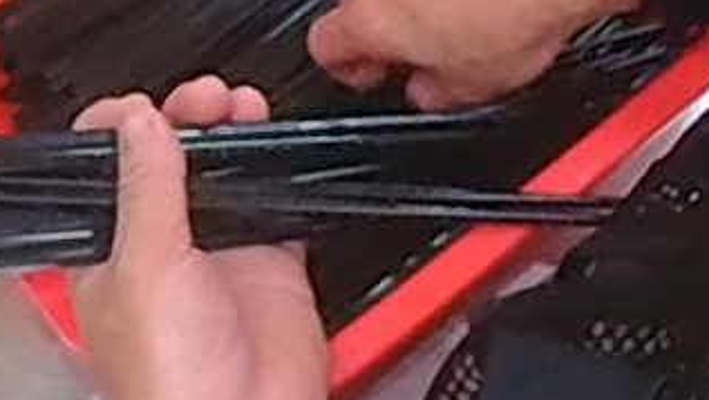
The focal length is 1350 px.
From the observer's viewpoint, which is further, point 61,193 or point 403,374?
point 403,374

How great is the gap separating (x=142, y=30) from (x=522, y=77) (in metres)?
0.190

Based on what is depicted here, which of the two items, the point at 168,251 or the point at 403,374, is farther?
the point at 403,374

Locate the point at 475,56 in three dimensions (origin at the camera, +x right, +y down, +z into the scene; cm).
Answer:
(4.4, -5.2, 49.0)

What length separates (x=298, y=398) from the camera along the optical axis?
41.7cm

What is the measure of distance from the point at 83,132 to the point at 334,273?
176mm

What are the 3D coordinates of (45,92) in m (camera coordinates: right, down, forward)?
(-0.132, -0.046, 0.576)

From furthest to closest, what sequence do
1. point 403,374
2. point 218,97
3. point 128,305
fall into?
point 403,374, point 218,97, point 128,305

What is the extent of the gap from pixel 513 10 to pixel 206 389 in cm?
17.2

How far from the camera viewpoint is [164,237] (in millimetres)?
412

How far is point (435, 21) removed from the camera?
19.27 inches

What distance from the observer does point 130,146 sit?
428 mm

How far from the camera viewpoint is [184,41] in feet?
1.976

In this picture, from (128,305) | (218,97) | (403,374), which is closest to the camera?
(128,305)

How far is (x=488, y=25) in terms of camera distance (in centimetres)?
47.7

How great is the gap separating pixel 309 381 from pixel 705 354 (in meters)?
0.188

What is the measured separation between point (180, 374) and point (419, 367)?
181 millimetres

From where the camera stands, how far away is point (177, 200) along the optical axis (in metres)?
0.419

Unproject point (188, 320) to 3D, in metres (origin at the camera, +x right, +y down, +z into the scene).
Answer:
(-0.049, 0.036, 0.400)

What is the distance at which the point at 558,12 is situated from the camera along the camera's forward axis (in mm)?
462

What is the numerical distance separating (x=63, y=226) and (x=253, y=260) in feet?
0.217

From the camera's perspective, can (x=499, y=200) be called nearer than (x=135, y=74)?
Yes

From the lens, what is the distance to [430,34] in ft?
1.620
